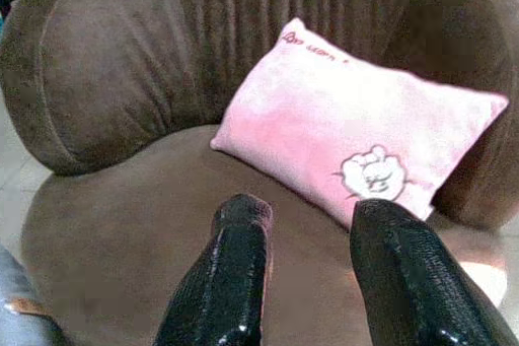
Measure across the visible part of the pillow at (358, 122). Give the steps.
True size ≈ 33.6 cm
Endpoints: (258, 63), (448, 175)
Size in the image = √((448 - 258)² + (175 - 63)²) = 221 px
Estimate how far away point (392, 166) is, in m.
0.514
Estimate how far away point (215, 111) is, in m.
0.799
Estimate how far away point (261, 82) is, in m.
0.641
